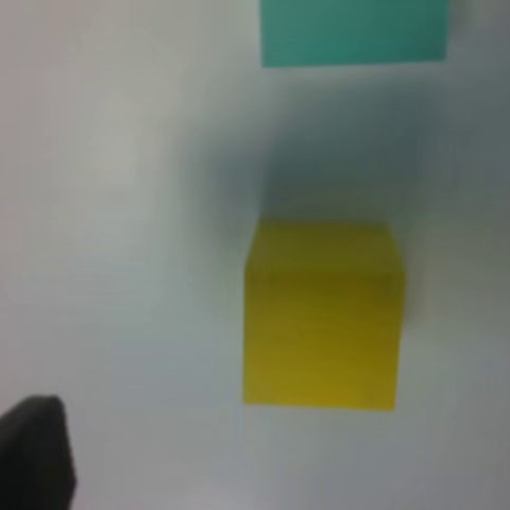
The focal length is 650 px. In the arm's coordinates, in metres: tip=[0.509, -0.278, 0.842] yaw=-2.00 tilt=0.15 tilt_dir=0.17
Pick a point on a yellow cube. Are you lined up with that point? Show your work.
Yellow cube: pixel (323, 313)
Going straight down, the gripper lands at: (301, 327)
Error right in the picture ≈ 0.006 m
Error up in the picture ≈ 0.004 m
Picture right, in the arm's axes = (cos(yaw), sin(yaw)) = (cos(-2.00), sin(-2.00)) = (-0.416, -0.909)
Picture up, in the arm's axes = (-sin(yaw), cos(yaw)) = (0.909, -0.416)
Move = error right * picture right + error up * picture up = 0.006 * (-0.416, -0.909) + 0.004 * (0.909, -0.416) = (0.001, -0.007) m
Target = tip + move = (0.509, -0.278) + (0.001, -0.007) = (0.510, -0.285) m
Distance to move = sqrt(0.001^2 + (-0.007)^2) = 0.007 m
Lined up (within 0.02 m)? 0.007 < 0.02, so yes
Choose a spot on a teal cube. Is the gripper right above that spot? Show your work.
Teal cube: pixel (354, 30)
Going straight down, the gripper lands at: (301, 327)
Error right in the picture ≈ 0.010 m
Error up in the picture ≈ 0.070 m
Picture right, in the arm's axes = (cos(yaw), sin(yaw)) = (cos(-2.00), sin(-2.00)) = (-0.416, -0.909)
Picture up, in the arm's axes = (-sin(yaw), cos(yaw)) = (0.909, -0.416)
Move = error right * picture right + error up * picture up = 0.010 * (-0.416, -0.909) + 0.070 * (0.909, -0.416) = (0.059, -0.038) m
Target = tip + move = (0.509, -0.278) + (0.059, -0.038) = (0.568, -0.316) m
Distance to move = sqrt(0.059^2 + (-0.038)^2) = 0.070 m
Lined up (within 0.02 m)? 0.070 >= 0.02, so no
